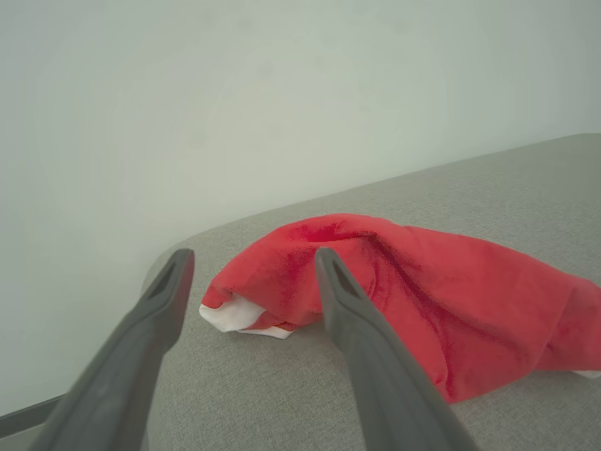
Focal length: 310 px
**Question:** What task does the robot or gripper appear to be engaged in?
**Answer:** The gripper appears to be positioned to pick up or handle a piece of fabric.

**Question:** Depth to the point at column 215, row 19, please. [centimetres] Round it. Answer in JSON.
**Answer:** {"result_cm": 37}

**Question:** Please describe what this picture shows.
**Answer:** The picture shows two dark gripper fingers in front of a crumpled red cloth with white parts, lying on a grey surface with a pale background behind it.

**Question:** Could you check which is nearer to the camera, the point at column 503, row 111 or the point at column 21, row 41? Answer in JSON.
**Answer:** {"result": "point at column 21, row 41"}

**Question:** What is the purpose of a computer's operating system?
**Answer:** An operating system manages a computer's hardware and provides services that allow other programs to run.

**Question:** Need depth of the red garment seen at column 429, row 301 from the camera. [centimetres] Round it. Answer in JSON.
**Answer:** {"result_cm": 17}

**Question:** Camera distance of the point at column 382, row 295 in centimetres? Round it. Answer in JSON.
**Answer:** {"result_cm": 18}

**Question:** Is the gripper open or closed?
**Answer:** It is open.

